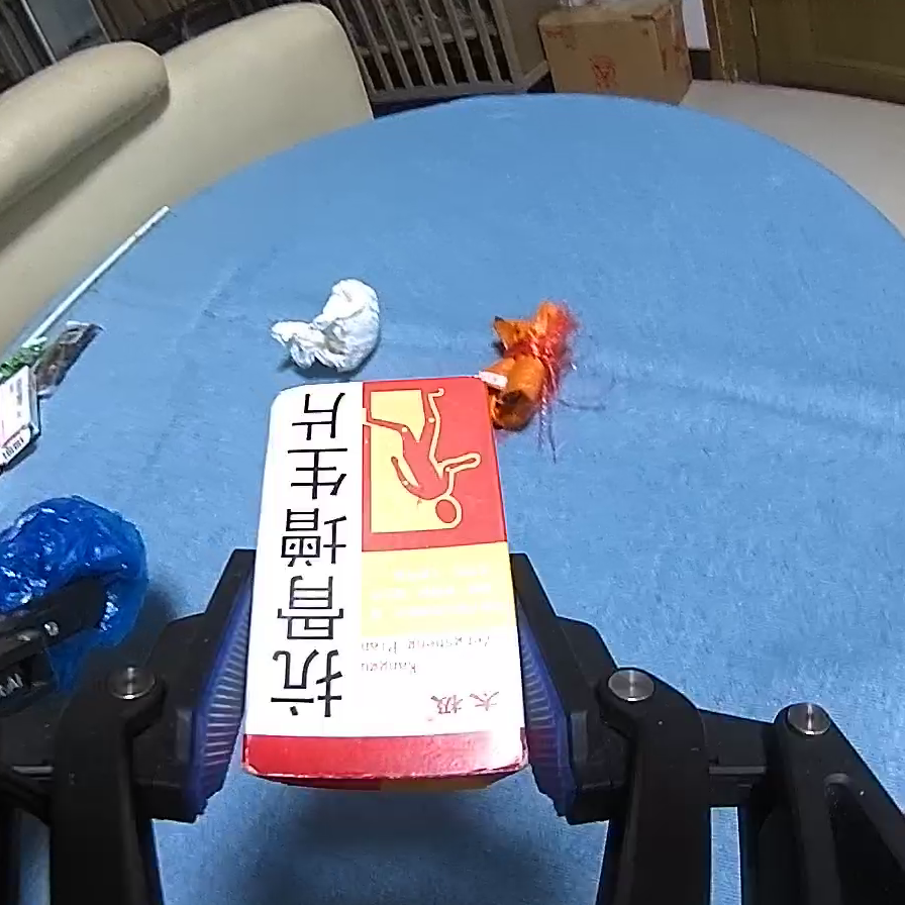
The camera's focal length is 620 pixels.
> Width of the red-and-white box near (x=381, y=616) please. Measure in cm. Use a full sentence.
A grasp on the red-and-white box near (x=381, y=616) requires a jaw opening of about 4 cm.
> Estimate the true distance between the red-and-white box near (x=381, y=616) and the blue plastic bag near (x=67, y=538). Measure in cm. Use a full sentence.
A string stretched from the red-and-white box near (x=381, y=616) to the blue plastic bag near (x=67, y=538) would measure 17 cm.
> What's the camera's distance to the blue plastic bag near (x=67, y=538)? Measure in cm. Use a full sentence.
Looking through the camera, the blue plastic bag near (x=67, y=538) is about 21 cm away.
